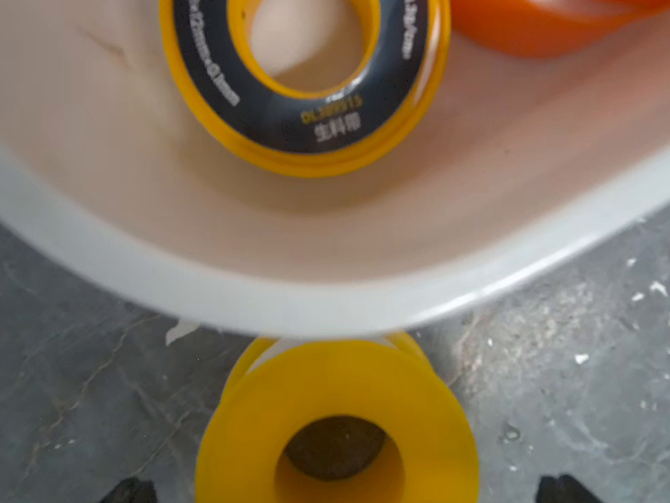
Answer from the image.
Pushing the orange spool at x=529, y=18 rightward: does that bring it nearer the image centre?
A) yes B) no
B
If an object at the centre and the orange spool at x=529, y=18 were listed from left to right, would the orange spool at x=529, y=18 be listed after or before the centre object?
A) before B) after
B
